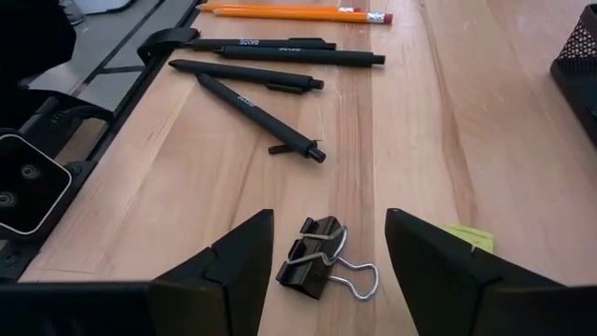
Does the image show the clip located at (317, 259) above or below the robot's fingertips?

Below

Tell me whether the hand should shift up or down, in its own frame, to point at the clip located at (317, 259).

Down

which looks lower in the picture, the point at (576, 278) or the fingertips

The point at (576, 278)

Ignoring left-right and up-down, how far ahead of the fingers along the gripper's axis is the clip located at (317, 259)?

8 millimeters

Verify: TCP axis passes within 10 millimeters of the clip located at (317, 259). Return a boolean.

False

